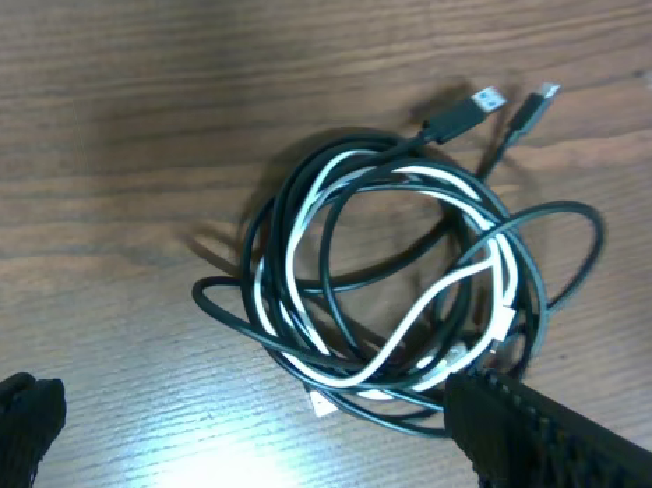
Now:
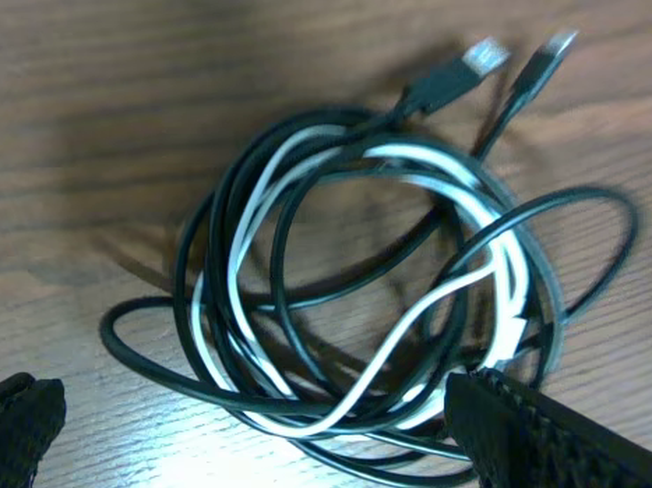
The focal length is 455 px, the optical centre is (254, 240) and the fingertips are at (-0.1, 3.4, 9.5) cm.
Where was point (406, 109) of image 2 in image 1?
[425, 139]
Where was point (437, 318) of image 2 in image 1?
[445, 306]
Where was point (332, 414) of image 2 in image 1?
[361, 373]
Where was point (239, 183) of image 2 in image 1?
[295, 189]
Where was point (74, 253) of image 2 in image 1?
[159, 241]
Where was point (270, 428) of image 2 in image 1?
[311, 377]
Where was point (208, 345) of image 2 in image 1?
[265, 317]
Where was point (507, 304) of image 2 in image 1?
[501, 295]
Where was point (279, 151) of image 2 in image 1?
[327, 166]
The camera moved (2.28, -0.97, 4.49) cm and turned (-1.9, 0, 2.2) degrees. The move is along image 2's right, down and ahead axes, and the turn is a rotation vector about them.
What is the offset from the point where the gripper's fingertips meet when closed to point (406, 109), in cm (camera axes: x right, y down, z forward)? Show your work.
Match in image 1: (425, 139)
Lens distortion: small
Without the rotation = (425, 139) rotated by (1.9, 0, -2.2) degrees = (422, 116)
Disparity in x = 422 − 406 = 16 px
Pixels from centre = 422 − 254 = 168 px
Depth = (focal length × move right − pixels from centre × move ahead) / disparity = (455 × 2.28 − 168 × 4.49) / 16 = (1037.4 − 754.32) / 16 = 283.08 / 16 = 17.7 cm
Right of the camera = (x − centre x) × depth / focal length = (406 − 254) × 17.7 / 455 = 5.9 cm
Down from the camera = (y − centre y) × depth / focal length = (109 − 240) × 17.7 / 455 = -5.1 cm
Offset = (right, down, depth) − fingertips = (5.9, -5.1, 17.7) − (-0.1, 3.4, 9.5) = (6.0, -8.5, 8.2) cm
Between the fingers? no
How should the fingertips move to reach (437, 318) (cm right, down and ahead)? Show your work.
Match in image 1: (445, 306)
Lens distortion: small
Without the rotation = (445, 306) rotated by (1.9, 0, -2.2) degrees = (446, 283)
Disparity in y = 283 − 318 = -35 px
Pixels from centre = 283 − 240 = 43 px
Depth = (focal length × move down − pixels from centre × move ahead) / disparity = (455 × (-0.97) − 43 × 4.49) / (-35) = (-441.35 − 193.07) / (-35) = -634.42 / (-35) = 18.1 cm
Right of the camera = (x − centre x) × depth / focal length = (437 − 254) × 18.1 / 455 = 7.3 cm
Down from the camera = (y − centre y) × depth / focal length = (318 − 240) × 18.1 / 455 = 3.1 cm
Offset = (right, down, depth) − fingertips = (7.3, 3.1, 18.1) − (-0.1, 3.4, 9.5) = (7.4, -0.3, 8.6) cm
Between the fingers? no
